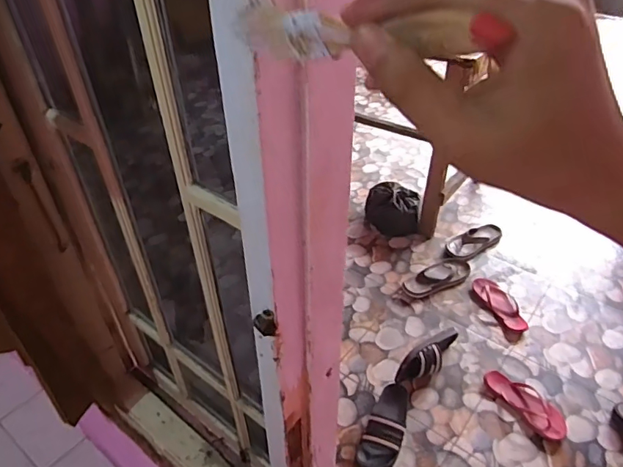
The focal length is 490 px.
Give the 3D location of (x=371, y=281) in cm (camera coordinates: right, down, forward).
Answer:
(22.2, 18.0, 179.7)

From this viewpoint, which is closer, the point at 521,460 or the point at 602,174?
the point at 602,174

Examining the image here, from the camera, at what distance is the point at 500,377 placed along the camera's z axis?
145.8 cm

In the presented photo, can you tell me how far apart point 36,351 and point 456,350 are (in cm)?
116.8

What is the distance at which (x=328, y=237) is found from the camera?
17.17 inches

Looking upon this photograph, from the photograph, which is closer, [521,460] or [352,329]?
[521,460]

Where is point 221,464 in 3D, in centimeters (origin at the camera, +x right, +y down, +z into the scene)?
(-20.2, 52.3, 108.0)

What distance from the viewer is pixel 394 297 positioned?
1.73m

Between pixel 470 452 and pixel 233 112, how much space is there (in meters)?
1.25

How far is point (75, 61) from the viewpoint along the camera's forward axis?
64.4cm

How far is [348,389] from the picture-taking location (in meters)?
1.43

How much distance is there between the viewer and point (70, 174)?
0.88 meters

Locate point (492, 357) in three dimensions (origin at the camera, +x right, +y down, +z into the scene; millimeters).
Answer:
(567, 391, 1525)

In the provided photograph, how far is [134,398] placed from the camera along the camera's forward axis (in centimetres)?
123.8

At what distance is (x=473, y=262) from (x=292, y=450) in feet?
4.67

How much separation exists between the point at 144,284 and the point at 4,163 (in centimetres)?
30.6

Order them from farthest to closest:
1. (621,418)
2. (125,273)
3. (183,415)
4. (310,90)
(621,418)
(183,415)
(125,273)
(310,90)

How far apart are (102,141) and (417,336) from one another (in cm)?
113.9

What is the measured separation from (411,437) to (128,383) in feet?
2.51

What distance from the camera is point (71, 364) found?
3.272 ft

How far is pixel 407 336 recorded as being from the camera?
5.129ft

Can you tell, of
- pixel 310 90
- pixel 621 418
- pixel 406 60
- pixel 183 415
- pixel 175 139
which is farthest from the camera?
pixel 621 418

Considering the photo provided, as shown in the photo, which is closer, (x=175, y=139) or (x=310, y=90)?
(x=310, y=90)
